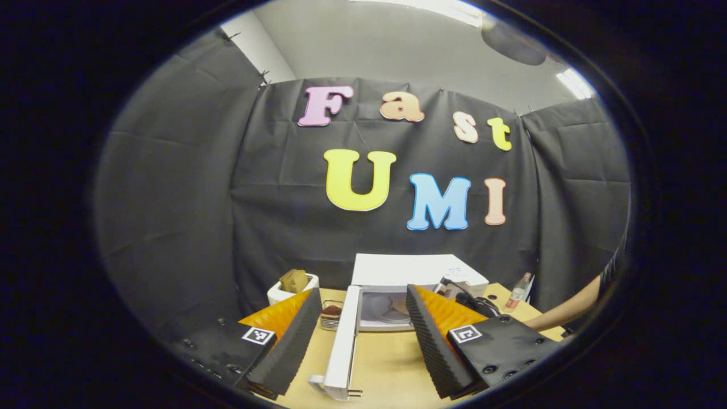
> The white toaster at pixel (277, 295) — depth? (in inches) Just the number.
18.1
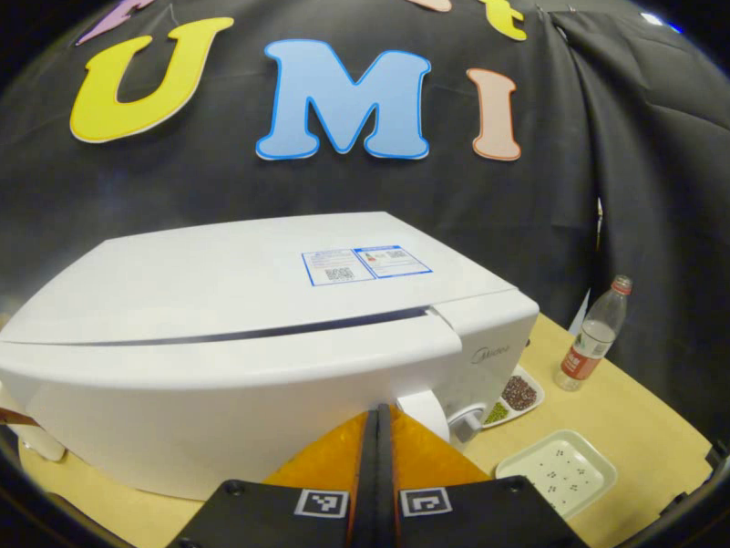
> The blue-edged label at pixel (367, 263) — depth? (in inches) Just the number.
8.7
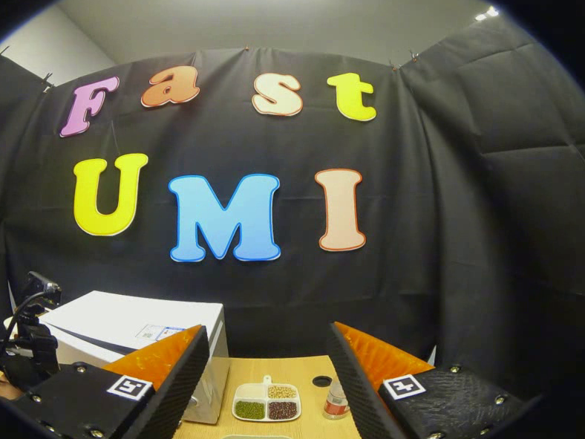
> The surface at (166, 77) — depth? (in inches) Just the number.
26.1
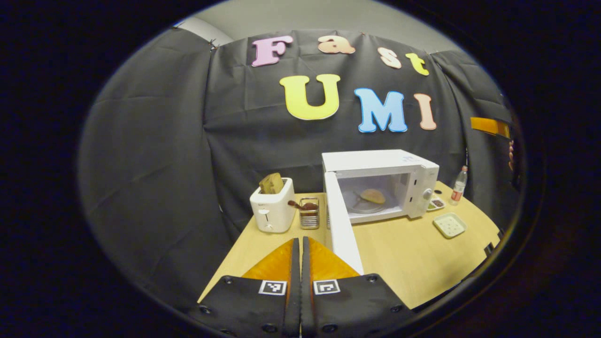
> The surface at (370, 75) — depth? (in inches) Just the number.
27.1
